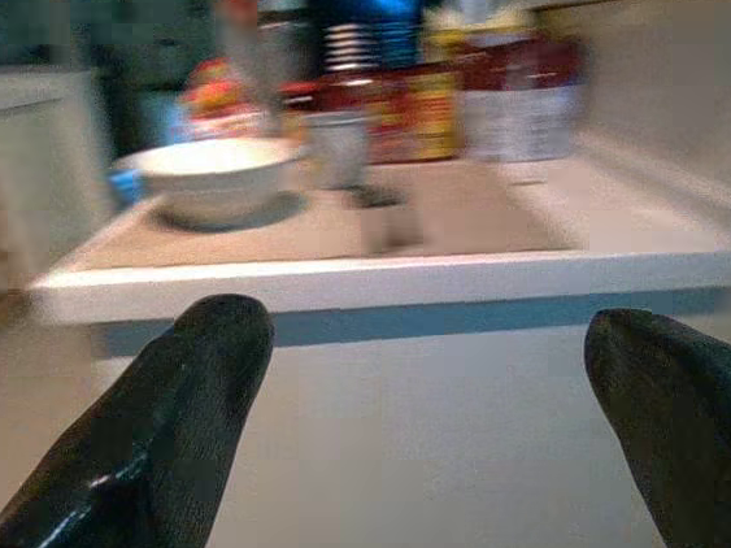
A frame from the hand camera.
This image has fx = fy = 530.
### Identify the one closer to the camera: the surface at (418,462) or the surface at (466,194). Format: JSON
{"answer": "surface at (418,462)"}

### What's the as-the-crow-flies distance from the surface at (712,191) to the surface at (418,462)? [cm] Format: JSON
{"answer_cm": 35}

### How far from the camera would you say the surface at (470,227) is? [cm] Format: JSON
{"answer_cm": 47}

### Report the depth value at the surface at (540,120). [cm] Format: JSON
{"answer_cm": 67}

